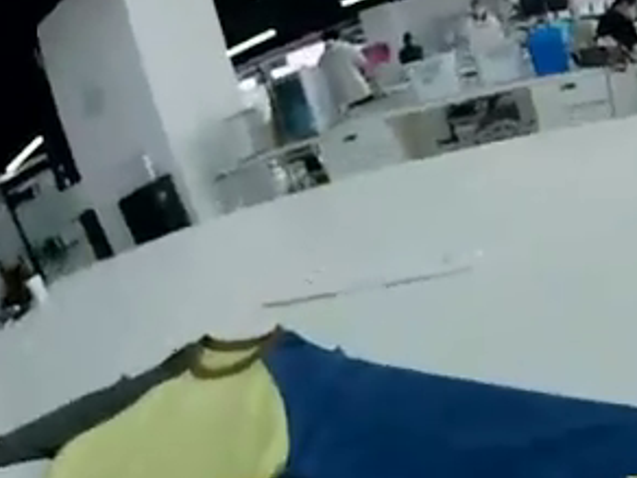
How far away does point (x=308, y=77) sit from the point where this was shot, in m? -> ~2.43 m
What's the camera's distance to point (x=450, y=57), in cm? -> ~220 cm
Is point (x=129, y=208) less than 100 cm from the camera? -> No
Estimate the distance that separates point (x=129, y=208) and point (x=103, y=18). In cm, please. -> ~137 cm
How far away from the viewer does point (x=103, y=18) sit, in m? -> ~2.76 m
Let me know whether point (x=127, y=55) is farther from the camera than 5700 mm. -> No
